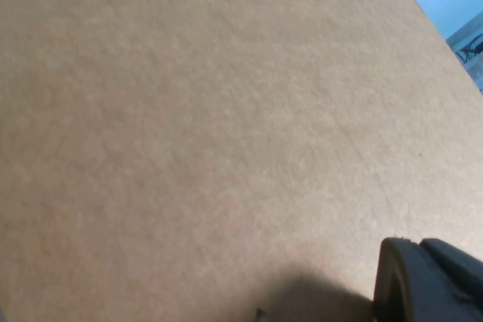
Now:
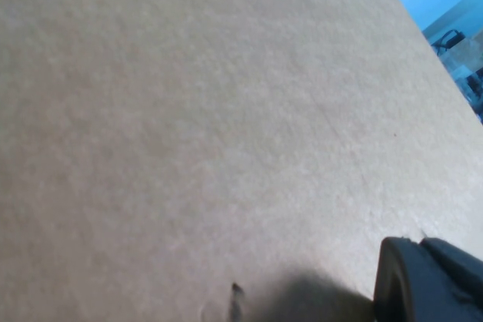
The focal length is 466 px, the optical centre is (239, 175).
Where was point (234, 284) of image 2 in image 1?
[258, 309]
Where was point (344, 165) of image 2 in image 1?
[368, 187]
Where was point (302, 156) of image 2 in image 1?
[326, 180]
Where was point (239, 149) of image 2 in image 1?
[264, 175]
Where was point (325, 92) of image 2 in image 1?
[349, 114]
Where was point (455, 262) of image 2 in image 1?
on the gripper
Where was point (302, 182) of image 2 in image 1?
[326, 205]
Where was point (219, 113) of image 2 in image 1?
[244, 140]
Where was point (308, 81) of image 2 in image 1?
[332, 104]
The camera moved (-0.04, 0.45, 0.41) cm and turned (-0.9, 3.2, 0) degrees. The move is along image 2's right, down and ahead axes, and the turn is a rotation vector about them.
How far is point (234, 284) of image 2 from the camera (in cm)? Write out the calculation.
In image 1: (258, 309)
Lens distortion: small
With the camera's turn undone = (258, 309) rotated by (0.9, -3.2, 0) degrees = (232, 301)
Shift in y = 301 - 284 = 17 px
Pixels from centre = 301 - 175 = 126 px
Depth = (focal length * move down - pixels from centre * move ahead) / shift = (466 * 0.45 - 126 * 0.41) / 17 = (209.7 - 51.66) / 17 = 158.04 / 17 = 9.3 cm
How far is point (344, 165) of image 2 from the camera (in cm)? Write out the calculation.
In image 1: (368, 187)
Lens distortion: small
With the camera's turn undone = (368, 187) rotated by (0.9, -3.2, 0) degrees = (340, 180)
Shift in y = 180 - 165 = 15 px
Pixels from centre = 180 - 175 = 5 px
Depth = (focal length * move down - pixels from centre * move ahead) / shift = (466 * 0.45 - 5 * 0.41) / 15 = (209.7 - 2.05) / 15 = 207.65 / 15 = 13.8 cm
